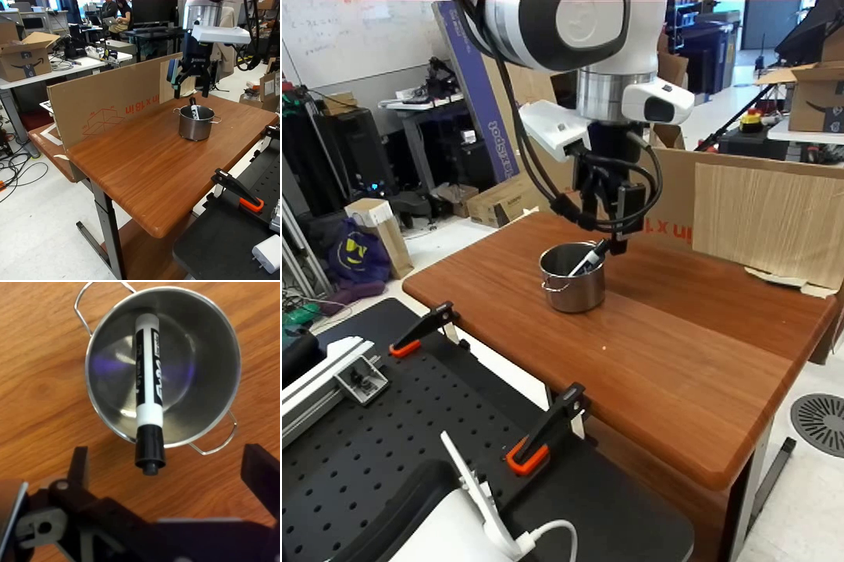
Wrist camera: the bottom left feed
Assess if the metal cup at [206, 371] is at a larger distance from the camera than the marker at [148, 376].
Yes.

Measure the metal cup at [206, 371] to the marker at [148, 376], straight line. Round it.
0.05 m.

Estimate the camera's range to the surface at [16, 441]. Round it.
0.23 m.

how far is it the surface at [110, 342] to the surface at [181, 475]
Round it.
0.13 m.

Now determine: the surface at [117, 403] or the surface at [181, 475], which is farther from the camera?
The surface at [181, 475].

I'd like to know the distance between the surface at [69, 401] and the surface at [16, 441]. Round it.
0.06 m.

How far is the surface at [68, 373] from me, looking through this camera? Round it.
0.22 m.

